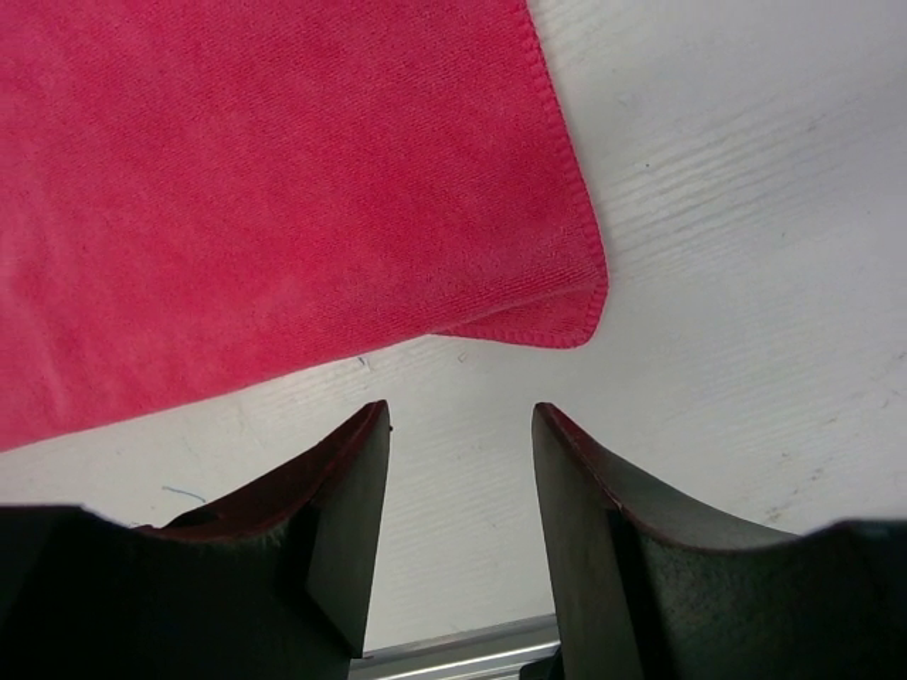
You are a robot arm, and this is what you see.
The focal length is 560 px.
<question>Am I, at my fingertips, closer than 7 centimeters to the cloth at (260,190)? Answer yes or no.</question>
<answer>No</answer>
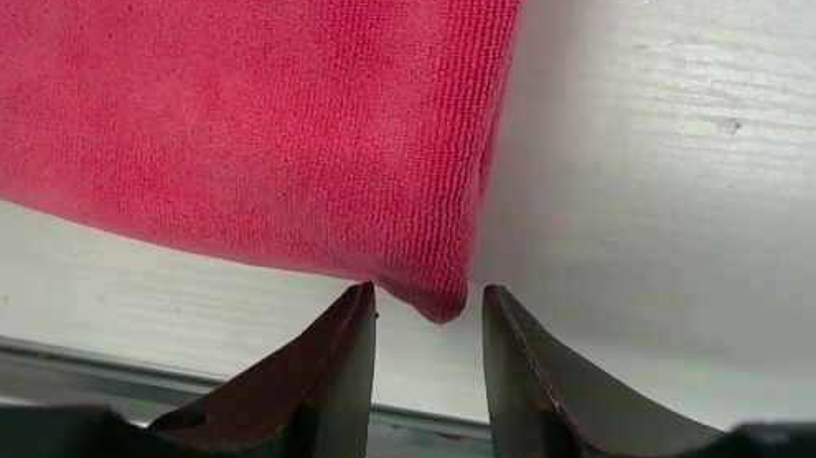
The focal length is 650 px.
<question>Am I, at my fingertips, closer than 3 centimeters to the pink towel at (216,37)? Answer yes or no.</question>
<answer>No</answer>
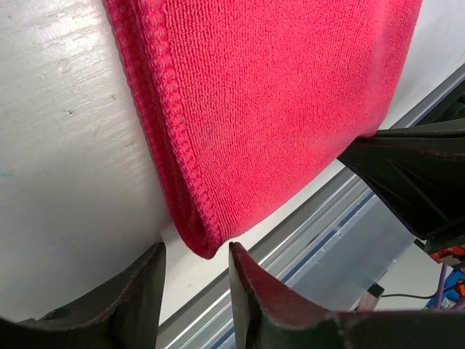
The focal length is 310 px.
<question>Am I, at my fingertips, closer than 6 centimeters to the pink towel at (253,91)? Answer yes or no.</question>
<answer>No</answer>
